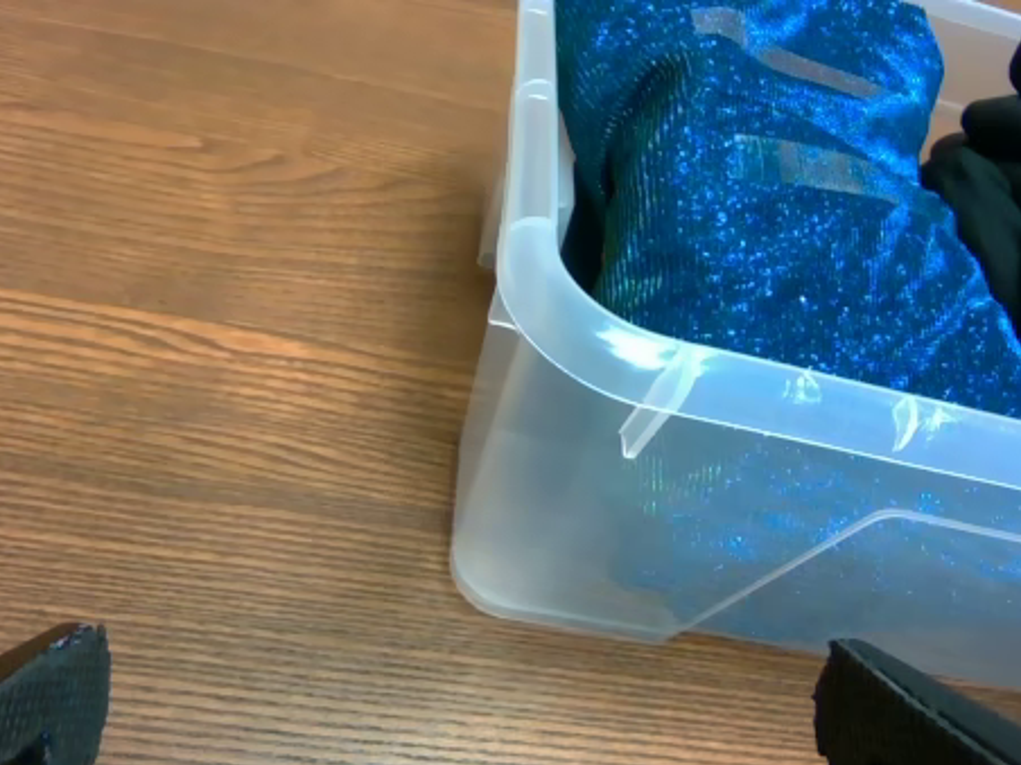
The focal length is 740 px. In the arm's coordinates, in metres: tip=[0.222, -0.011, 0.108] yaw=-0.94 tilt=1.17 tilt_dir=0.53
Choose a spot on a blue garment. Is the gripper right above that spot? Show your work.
Blue garment: at (796, 183)
Where the gripper would land: below the image
Gap right in the image ~ 0.092 m
Gap up in the image ~ 0.137 m
Image right, in the arm's axes = (cos(yaw), sin(yaw)) = (cos(-0.94), sin(-0.94)) = (0.590, -0.808)
Image up, in the arm's axes = (-sin(yaw), cos(yaw)) = (0.808, 0.590)
Move = gap right * image right + gap up * image up = 0.092 * (0.590, -0.808) + 0.137 * (0.808, 0.590) = (0.165, 0.006) m
New position = tip + move = (0.222, -0.011) + (0.165, 0.006) = (0.387, -0.005) m
Distance to move = sqrt(0.165**2 + 0.006**2) = 0.165 m
Lined up (within 0.02 m)? 0.165 >= 0.02, so no
